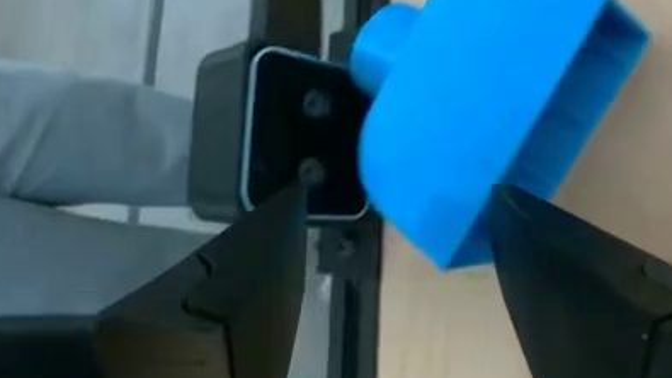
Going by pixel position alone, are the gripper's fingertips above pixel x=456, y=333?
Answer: yes
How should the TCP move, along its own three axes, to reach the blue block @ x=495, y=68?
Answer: 0.8 inches right, then 1.0 inches up, then 0.4 inches forward
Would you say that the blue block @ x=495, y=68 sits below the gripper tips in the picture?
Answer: no
